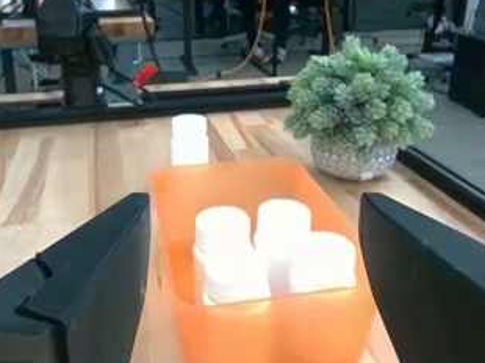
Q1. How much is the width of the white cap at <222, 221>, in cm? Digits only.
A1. 3.5

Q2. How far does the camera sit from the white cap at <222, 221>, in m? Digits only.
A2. 0.340

